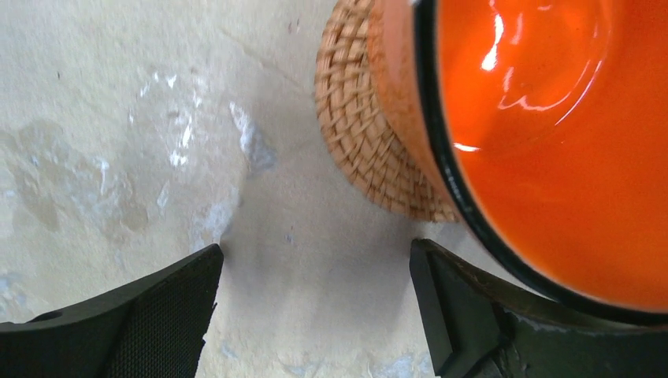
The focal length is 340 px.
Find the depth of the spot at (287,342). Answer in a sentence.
That's 168 millimeters.
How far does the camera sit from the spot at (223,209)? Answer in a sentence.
It's 143 millimeters away.
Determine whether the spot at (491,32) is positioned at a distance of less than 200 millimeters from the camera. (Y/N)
Y
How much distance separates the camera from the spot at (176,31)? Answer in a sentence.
It's roughly 119 millimeters from the lens.
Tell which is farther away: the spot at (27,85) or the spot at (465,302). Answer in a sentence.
The spot at (27,85) sits farther back.
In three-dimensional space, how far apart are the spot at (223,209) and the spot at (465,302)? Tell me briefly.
Somewhere around 101 millimeters.
